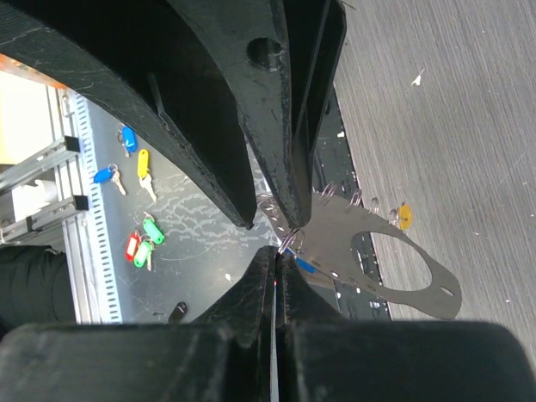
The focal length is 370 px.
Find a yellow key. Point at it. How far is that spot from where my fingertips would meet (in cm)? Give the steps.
Where the fingertips would meet: pixel (276, 256), depth ~ 14.9 cm
Yellow key: pixel (142, 165), depth ~ 62.4 cm
Forward = object depth - fingertip depth = 62.4 - 14.9 = 47.5 cm
Right of the fingertips ~ -23.4 cm
Down from the fingertips ~ -9.5 cm
Total distance = sqrt(forward**2 + right**2 + down**2) = sqrt(47.5**2 + (-23.4)**2 + (-9.5)**2) = 53.8 cm
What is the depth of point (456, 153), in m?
0.421
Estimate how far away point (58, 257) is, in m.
0.782
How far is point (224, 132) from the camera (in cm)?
13.5
